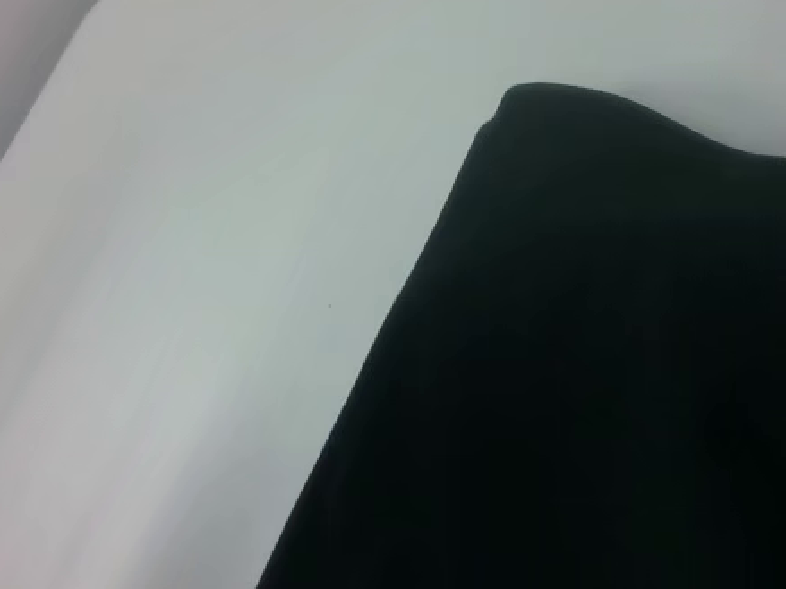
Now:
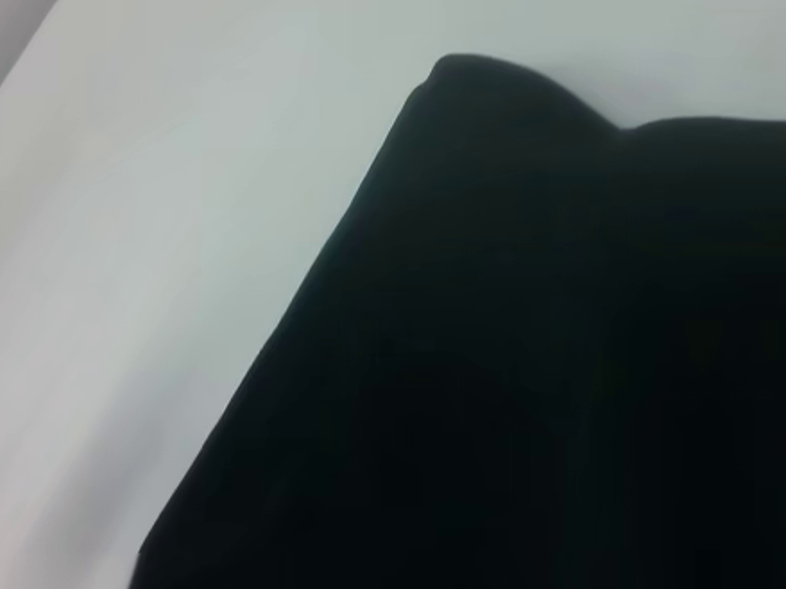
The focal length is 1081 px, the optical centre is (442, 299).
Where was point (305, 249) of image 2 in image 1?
[390, 298]
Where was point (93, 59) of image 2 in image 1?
[131, 83]
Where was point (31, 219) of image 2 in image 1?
[76, 257]
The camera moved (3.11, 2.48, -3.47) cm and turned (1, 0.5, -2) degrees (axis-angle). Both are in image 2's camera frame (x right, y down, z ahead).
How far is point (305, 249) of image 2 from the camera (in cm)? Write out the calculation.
In image 1: (390, 298)
Lens distortion: small
Corrected for the turn = (390, 298) rotated by (-1, -0.5, 2) degrees = (380, 315)
Disparity in x = 380 - 305 = 75 px
Pixels from centre = 380 - 442 = -62 px
Depth = (focal length · move right - pixels from centre · move ahead) / disparity = (1081 · 3.11 - (-62) · (-3.47)) / 75 = (3361.91 - 215.14) / 75 = 3146.77 / 75 = 42.0 cm
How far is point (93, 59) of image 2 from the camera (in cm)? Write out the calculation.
In image 1: (131, 83)
Lens distortion: small
Corrected for the turn = (131, 83) rotated by (-1, -0.5, 2) degrees = (129, 91)
Disparity in x = 129 - 93 = 36 px
Pixels from centre = 129 - 442 = -313 px
Depth = (focal length · move right - pixels from centre · move ahead) / disparity = (1081 · 3.11 - (-313) · (-3.47)) / 36 = (3361.91 - 1086.11) / 36 = 2275.8 / 36 = 63.2 cm
